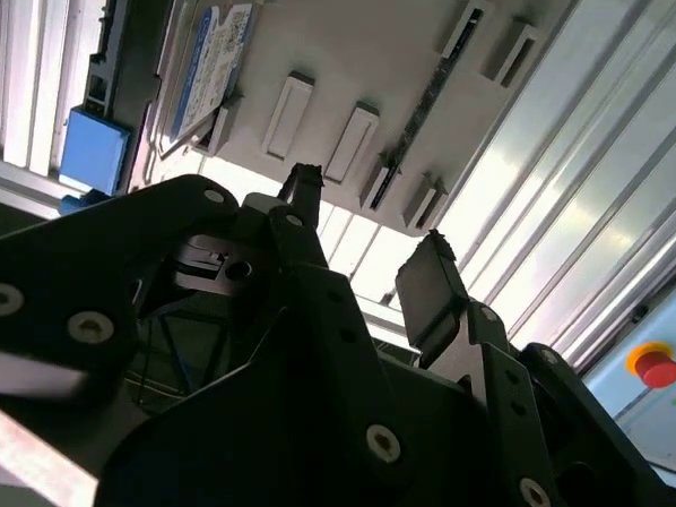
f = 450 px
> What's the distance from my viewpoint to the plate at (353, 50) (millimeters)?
Depth: 279mm.
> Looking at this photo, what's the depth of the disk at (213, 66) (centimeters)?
Around 21.4cm.
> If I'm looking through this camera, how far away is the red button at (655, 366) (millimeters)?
About 350mm from the camera.
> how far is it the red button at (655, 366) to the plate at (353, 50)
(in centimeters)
Roughly 33.1cm in a straight line.
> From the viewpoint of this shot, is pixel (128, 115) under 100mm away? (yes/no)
No
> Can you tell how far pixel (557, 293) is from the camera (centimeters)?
38.0cm, roughly.
